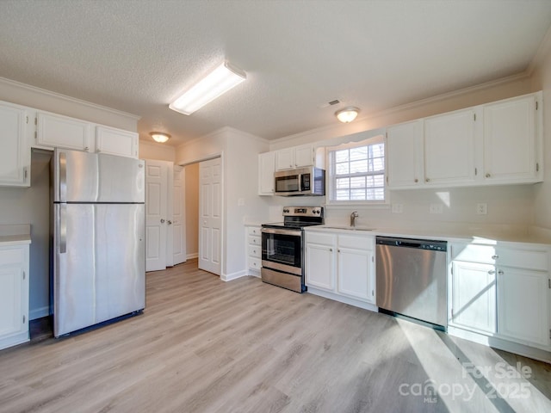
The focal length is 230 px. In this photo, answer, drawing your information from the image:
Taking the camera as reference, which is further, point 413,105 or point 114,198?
point 413,105

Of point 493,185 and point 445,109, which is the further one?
point 445,109

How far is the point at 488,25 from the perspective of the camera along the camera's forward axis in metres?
1.72

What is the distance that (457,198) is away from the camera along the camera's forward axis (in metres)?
2.67

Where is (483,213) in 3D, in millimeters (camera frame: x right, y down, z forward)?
(2314, 81, 2537)

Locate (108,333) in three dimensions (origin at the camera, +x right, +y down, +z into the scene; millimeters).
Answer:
(-1696, 1286, 2309)

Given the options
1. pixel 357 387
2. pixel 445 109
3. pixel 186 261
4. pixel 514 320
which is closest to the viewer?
pixel 357 387

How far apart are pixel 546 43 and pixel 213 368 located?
3.77 m

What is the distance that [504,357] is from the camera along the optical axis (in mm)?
1907

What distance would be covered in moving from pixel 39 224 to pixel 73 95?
1.59 metres

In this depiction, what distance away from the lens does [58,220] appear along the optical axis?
218 cm

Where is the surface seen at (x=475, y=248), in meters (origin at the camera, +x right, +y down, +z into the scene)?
(1.85, 0.39, 2.11)

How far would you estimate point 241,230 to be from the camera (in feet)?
13.7

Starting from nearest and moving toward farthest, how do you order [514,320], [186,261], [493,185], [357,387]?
[357,387] → [514,320] → [493,185] → [186,261]

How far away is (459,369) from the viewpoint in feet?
5.81

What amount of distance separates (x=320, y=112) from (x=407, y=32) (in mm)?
1555

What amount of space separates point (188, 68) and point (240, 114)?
1163mm

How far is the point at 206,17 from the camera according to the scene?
163cm

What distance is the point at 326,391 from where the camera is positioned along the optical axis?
1.58m

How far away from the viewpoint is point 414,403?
147cm

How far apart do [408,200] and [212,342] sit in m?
2.85

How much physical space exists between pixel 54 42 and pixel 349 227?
3.60m

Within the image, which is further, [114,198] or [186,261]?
[186,261]
